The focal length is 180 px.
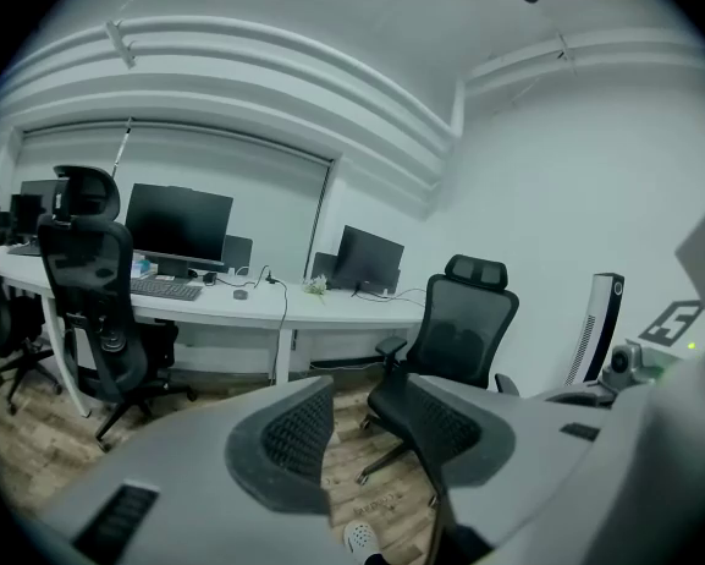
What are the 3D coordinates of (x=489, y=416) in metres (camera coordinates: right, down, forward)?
(0.050, 0.050, 0.048)

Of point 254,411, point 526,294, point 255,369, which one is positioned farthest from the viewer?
point 255,369

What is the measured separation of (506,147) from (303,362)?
2.471m

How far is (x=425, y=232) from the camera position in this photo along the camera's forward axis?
5.538ft

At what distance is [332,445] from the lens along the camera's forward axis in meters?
0.831

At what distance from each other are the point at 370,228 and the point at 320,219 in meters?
0.415

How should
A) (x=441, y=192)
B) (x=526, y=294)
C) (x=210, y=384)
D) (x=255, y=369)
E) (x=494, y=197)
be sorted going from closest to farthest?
(x=526, y=294)
(x=210, y=384)
(x=494, y=197)
(x=255, y=369)
(x=441, y=192)

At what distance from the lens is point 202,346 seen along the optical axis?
3.828 feet

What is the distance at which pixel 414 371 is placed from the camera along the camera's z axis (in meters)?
0.936

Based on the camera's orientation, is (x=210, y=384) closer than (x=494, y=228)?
Yes

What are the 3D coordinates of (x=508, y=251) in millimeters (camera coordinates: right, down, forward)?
(1084, -227, 1027)

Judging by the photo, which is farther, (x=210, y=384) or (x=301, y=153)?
(x=301, y=153)

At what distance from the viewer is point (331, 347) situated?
5.183ft

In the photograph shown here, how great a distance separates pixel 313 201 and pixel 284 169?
1.121 ft

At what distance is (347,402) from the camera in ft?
3.963

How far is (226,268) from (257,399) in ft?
4.007

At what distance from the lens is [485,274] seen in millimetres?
864

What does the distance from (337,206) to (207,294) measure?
40.22 inches

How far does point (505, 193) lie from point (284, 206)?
1.699 m

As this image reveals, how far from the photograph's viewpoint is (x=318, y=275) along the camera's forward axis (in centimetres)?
131.8

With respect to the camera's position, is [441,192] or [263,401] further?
[441,192]

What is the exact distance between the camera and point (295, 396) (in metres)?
0.080

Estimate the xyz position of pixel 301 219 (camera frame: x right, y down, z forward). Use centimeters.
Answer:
(-41.6, -50.7, 142.9)
